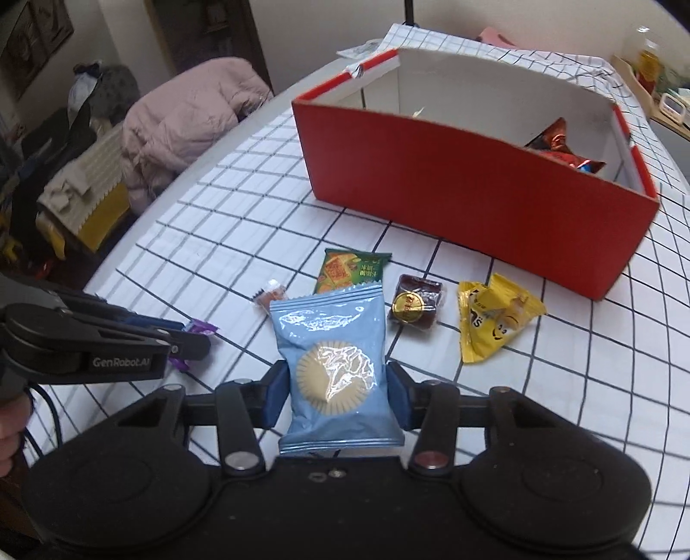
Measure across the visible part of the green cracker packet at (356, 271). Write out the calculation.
Physical size ≈ 4.7 cm
Edge pixels: (320, 270), (382, 273)
Size in the image = sqrt((382 - 320)^2 + (273 - 270)^2) = 62 px
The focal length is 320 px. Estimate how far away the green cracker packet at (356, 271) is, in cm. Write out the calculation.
Distance from the camera = focal length * physical size / size in the image = 320 * 4.7 / 62 = 24.3 cm
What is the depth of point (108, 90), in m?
1.17
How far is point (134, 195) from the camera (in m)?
0.94
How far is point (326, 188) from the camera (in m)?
0.29
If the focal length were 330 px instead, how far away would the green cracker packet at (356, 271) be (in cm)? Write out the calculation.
Distance from the camera = focal length * physical size / size in the image = 330 * 4.7 / 62 = 25.0 cm
